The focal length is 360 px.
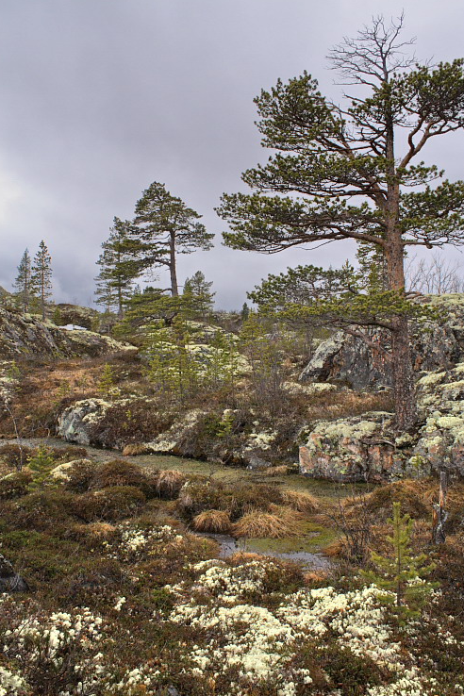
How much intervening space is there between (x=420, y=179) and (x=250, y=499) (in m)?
10.2

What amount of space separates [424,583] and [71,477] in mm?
9400

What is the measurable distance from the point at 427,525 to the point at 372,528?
1075 mm

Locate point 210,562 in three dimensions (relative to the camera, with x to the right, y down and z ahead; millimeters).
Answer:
(-391, 3954, 6565)

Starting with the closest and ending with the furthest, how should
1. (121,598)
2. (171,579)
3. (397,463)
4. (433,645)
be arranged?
(433,645), (121,598), (171,579), (397,463)

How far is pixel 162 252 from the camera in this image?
94.6 feet

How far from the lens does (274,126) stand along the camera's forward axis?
11.3 meters

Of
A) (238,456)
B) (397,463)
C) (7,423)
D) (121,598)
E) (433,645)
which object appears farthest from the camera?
(7,423)

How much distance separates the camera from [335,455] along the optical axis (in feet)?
38.9

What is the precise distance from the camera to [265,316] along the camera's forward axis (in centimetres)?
1100

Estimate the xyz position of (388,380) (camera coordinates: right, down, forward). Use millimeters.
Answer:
(7309, 1525, 16707)

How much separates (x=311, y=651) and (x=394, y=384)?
8881mm

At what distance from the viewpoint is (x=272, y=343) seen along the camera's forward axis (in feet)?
76.9

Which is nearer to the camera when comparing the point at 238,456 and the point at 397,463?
the point at 397,463

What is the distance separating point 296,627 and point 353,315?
7.73 m

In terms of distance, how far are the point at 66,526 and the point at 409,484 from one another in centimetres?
825

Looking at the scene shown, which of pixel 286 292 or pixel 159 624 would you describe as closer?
pixel 159 624

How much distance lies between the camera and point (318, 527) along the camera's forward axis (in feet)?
28.6

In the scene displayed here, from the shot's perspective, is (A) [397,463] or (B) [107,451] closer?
(A) [397,463]

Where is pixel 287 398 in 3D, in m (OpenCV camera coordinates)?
(2.66, 2.43, 17.18)

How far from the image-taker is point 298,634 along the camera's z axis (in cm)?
428

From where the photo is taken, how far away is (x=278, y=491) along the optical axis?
10605 millimetres

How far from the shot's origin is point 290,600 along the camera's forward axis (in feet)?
17.2
